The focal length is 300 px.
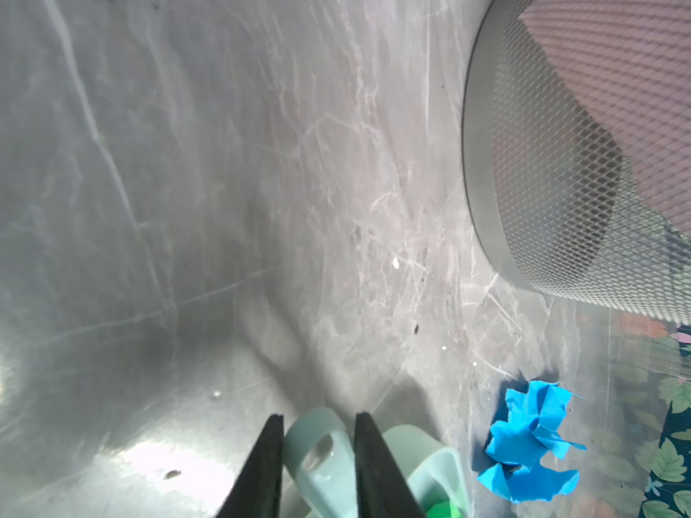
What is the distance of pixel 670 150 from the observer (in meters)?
0.134

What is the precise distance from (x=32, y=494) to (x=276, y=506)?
75 millimetres

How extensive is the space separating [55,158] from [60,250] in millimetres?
25

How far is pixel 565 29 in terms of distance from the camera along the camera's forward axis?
0.155 meters

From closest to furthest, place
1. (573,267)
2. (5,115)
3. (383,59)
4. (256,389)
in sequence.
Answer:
(5,115) → (256,389) → (383,59) → (573,267)

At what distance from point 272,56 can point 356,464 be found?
0.446 feet

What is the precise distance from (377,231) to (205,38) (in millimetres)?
101

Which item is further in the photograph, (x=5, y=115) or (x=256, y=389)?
(x=256, y=389)

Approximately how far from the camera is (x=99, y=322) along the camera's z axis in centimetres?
8.6

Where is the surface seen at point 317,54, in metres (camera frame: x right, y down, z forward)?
(-0.012, -0.080, 0.124)

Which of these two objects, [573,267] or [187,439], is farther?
[573,267]

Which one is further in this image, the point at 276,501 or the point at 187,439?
the point at 187,439

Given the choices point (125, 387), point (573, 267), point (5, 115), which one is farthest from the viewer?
point (573, 267)

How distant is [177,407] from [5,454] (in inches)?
1.77

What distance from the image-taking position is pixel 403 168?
159mm

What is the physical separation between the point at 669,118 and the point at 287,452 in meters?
0.197

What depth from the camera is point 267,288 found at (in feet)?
0.391

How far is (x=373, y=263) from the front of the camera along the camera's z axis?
0.498ft

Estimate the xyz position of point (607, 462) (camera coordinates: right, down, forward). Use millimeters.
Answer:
(362, 265, 439)

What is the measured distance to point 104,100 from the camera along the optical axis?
0.273 ft

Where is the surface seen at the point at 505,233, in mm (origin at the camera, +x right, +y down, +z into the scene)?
(96, -14, 188)

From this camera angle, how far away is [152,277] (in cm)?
9.4

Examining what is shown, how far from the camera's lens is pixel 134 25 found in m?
0.086
